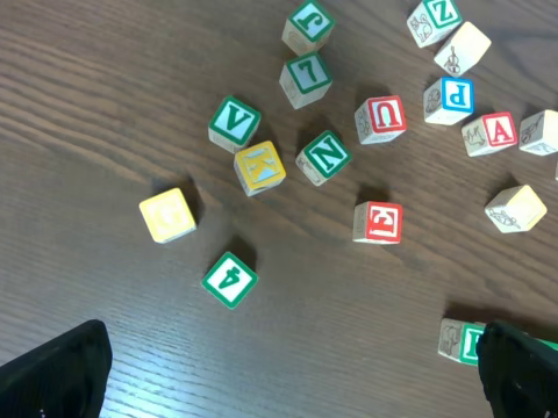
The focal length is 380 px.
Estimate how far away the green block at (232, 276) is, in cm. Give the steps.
Actual size ≈ 2.9 cm
Opposite edges: (216, 296), (243, 264)
Size in the image = √((243 − 216)² + (296 − 264)²) = 42 px
Distance = focal length × actual size ÷ size in the image = 380 × 2.9 ÷ 42 = 26.2 cm
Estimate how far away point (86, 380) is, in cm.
8.6
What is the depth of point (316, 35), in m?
0.304
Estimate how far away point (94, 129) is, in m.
0.292
